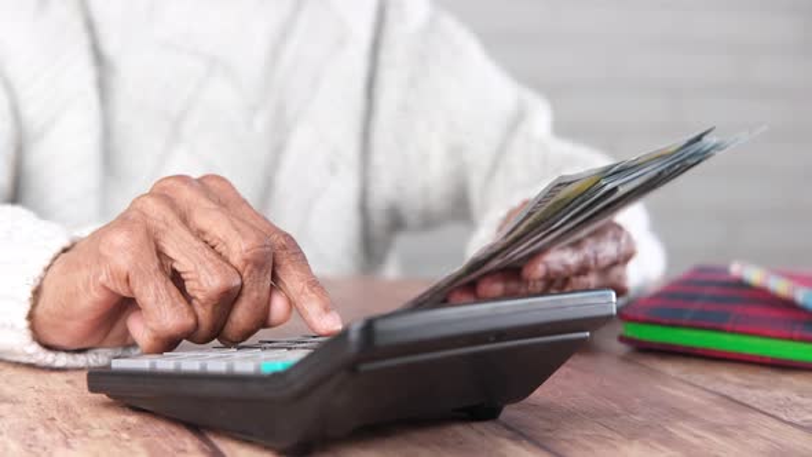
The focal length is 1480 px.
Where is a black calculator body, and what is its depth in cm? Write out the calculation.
Position in the image: (373, 369)
Opposite edges: (92, 390), (613, 311)
Size in pixels = √((613 - 92)² + (390 - 311)²) = 527 px
Physical size ≈ 16.3 cm
Depth = focal length × physical size / size in pixels = 1480 × 16.3 / 527 = 45.8 cm
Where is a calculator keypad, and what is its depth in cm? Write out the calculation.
Position in the image: (227, 358)
Opposite edges: (112, 366), (324, 339)
Size in pixels = √((324 - 112)² + (366 - 339)²) = 214 px
Physical size ≈ 6.9 cm
Depth = focal length × physical size / size in pixels = 1480 × 6.9 / 214 = 47.7 cm
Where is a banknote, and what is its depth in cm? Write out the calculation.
Position in the image: (577, 208)
Opposite edges: (403, 307), (759, 131)
Size in pixels = √((759 - 403)² + (307 - 131)²) = 397 px
Physical size ≈ 15.3 cm
Depth = focal length × physical size / size in pixels = 1480 × 15.3 / 397 = 57.0 cm
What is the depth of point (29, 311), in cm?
59.4
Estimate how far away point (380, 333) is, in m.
0.426
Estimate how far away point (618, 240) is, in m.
0.736
